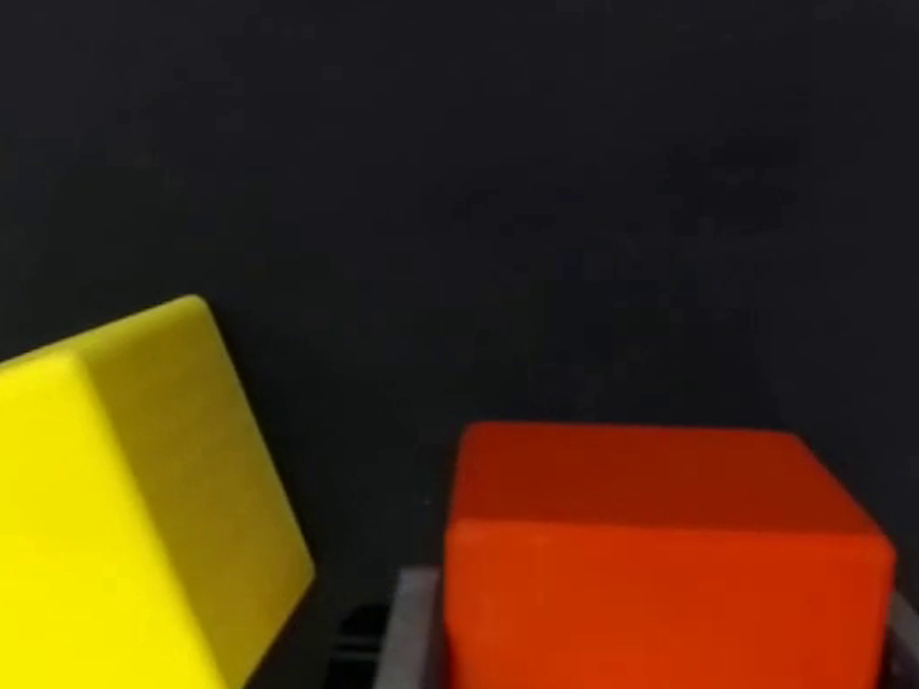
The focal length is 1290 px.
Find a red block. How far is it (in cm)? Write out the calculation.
Location: (670, 560)
Edge pixels: (448, 640), (873, 686)
Size in the image = sqrt((873 - 448)^2 + (686 - 640)^2) = 427 px
Real size ≈ 4.9 cm
Depth = focal length * real size / size in the image = 1290 * 4.9 / 427 = 14.8 cm
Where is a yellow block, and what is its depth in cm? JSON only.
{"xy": [32, 525], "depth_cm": 16.5}
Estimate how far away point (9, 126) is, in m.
0.203
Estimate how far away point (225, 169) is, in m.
0.200
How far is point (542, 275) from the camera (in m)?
0.197
